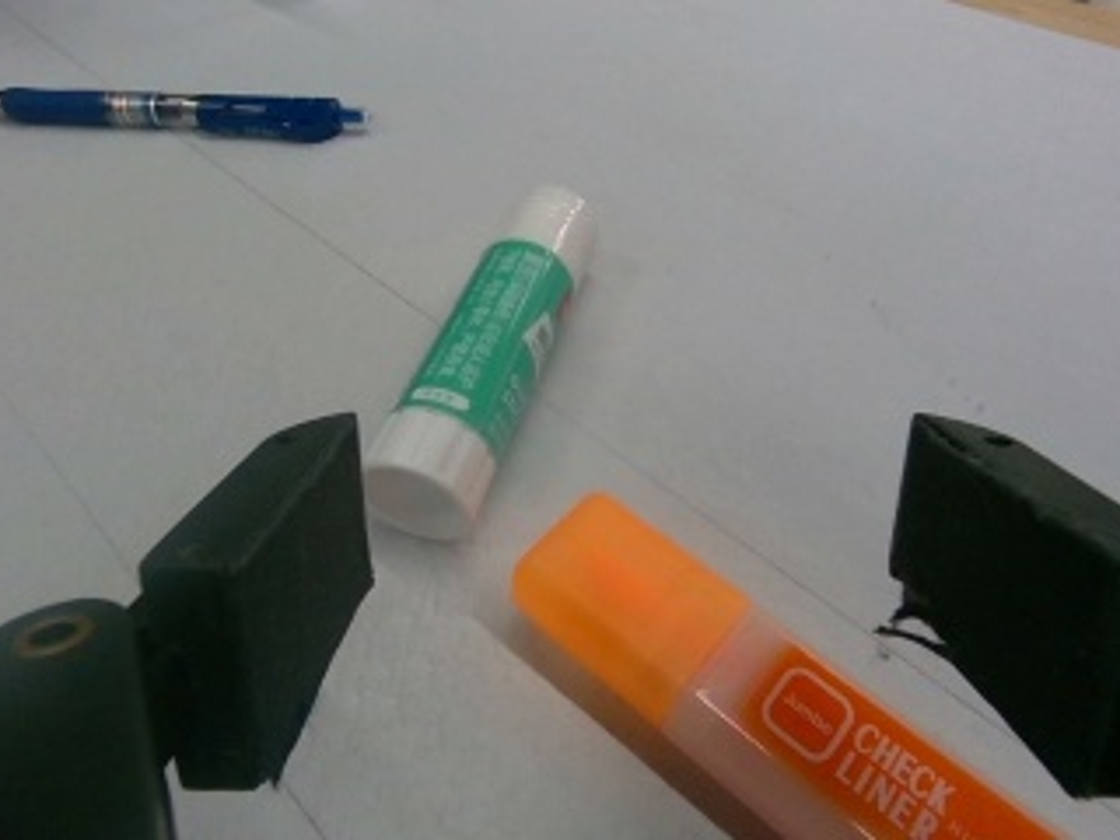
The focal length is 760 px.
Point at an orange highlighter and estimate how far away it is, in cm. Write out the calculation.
Location: (789, 733)
Edges: (724, 781), (817, 659)
Apparent span = √((817 − 724)² + (781 − 659)²) = 153 px
Physical span ≈ 2.5 cm
Depth = focal length × physical span / apparent span = 760 × 2.5 / 153 = 12.4 cm
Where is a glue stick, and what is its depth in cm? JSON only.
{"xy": [446, 428], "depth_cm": 14.9}
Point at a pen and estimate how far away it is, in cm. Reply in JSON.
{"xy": [278, 117], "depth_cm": 26.3}
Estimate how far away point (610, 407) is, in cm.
18.5
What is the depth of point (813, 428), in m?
0.180
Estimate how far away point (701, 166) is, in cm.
25.3
